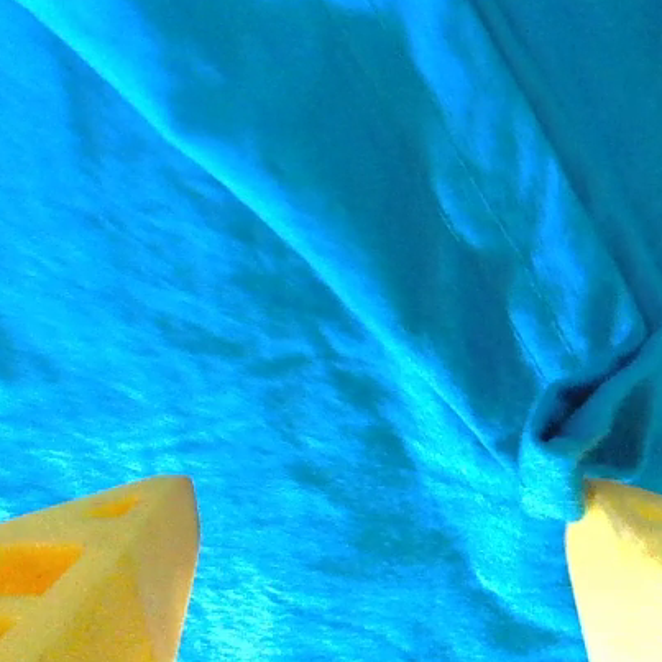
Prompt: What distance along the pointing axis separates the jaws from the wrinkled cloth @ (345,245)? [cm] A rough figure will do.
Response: 3

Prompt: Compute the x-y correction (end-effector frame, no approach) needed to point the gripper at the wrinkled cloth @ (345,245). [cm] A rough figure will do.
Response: 1 to the left / 3 up

